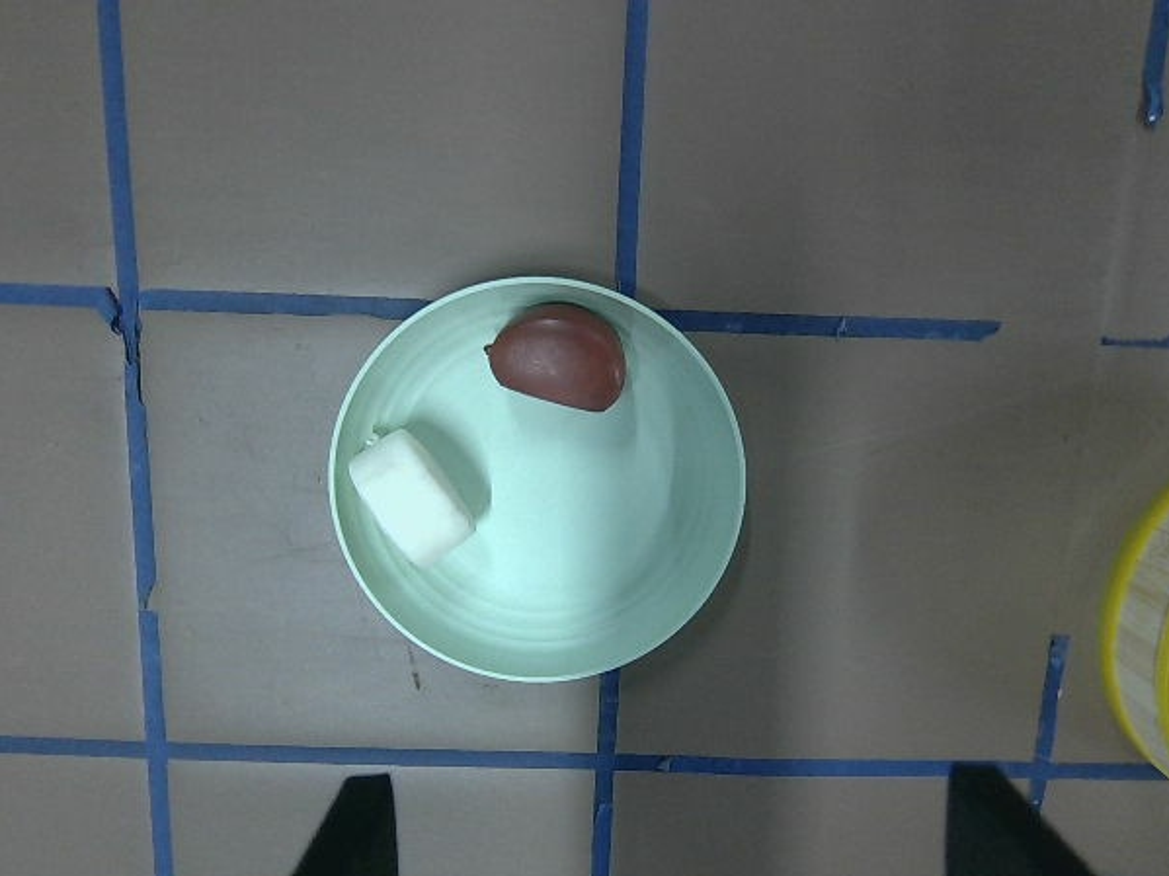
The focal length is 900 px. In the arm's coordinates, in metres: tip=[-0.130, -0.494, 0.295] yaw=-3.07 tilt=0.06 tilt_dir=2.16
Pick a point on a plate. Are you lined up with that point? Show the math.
Plate: at (609, 512)
Spot straight below the gripper: (605, 487)
Gap right in the picture ~ 0.002 m
Gap up in the picture ~ -0.012 m
Picture right, in the arm's axes = (cos(yaw), sin(yaw)) = (cos(-3.07), sin(-3.07)) = (-0.997, -0.072)
Picture up, in the arm's axes = (-sin(yaw), cos(yaw)) = (0.072, -0.997)
Move = gap right * picture right + gap up * picture up = 0.002 * (-0.997, -0.072) + (-0.012) * (0.072, -0.997) = (-0.003, 0.012) m
New position = tip + move = (-0.130, -0.494) + (-0.003, 0.012) = (-0.133, -0.482) m
Distance to move = sqrt((-0.003)**2 + 0.012**2) = 0.012 m
Lined up (within 0.02 m)? 0.012 < 0.02, so yes
